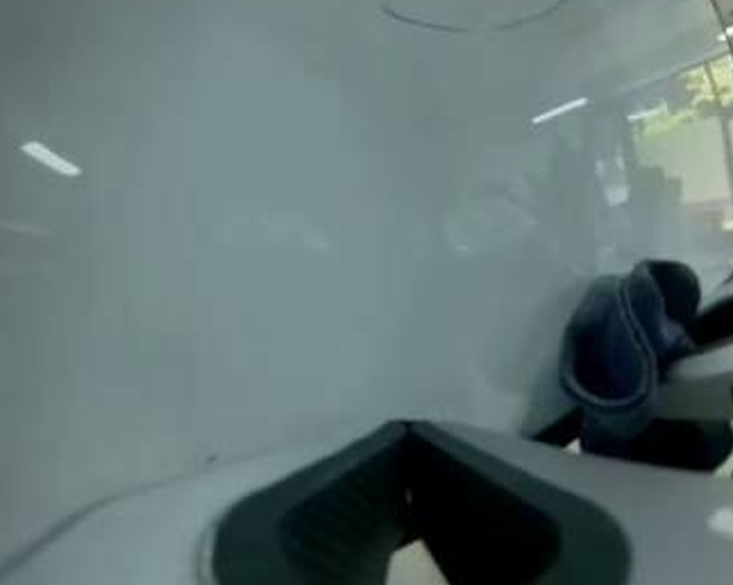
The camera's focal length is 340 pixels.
Looking at this photo, what's the depth of the cloth at x=632, y=338? ~10.9 centimetres
What distance separates the cloth at x=632, y=338 from the surface at x=604, y=393? ~2.6 centimetres
Taking depth into account, what's the distance between the surface at x=577, y=341 and the surface at x=686, y=348? ~6.3 centimetres
What's the camera depth reading for the surface at x=668, y=345? ~12.2 centimetres
